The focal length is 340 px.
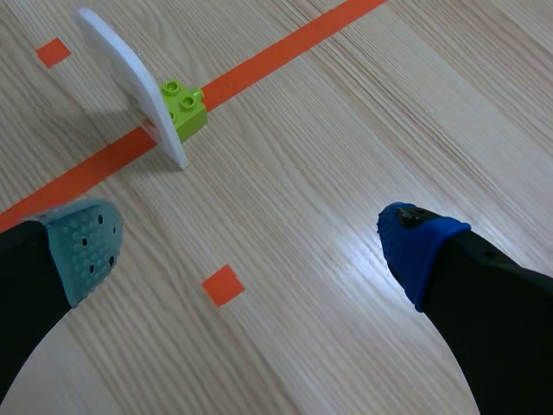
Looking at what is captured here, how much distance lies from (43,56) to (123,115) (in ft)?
0.27

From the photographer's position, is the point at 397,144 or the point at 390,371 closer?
the point at 390,371

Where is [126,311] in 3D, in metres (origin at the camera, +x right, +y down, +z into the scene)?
(-0.093, 0.063, 0.202)

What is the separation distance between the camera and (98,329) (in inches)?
7.79

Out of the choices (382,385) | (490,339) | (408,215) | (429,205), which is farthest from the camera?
(429,205)

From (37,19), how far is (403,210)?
1.026 ft

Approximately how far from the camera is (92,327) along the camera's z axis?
19.8 centimetres

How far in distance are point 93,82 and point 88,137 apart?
0.04 m

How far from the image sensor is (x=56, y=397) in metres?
0.19

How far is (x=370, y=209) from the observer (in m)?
0.23

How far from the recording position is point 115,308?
0.20 metres

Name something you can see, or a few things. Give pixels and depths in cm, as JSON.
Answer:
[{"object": "card", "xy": [130, 82], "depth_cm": 16.1}, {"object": "green brick", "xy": [183, 107], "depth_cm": 21.9}]

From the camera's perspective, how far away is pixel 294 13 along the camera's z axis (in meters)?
0.28

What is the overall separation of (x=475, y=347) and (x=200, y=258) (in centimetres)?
16.6

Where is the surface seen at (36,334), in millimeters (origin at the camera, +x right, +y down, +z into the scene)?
(-61, 32, 82)

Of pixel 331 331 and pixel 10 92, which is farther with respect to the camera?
pixel 10 92

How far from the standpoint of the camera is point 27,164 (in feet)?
0.74

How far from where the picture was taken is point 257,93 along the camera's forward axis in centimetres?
25.1
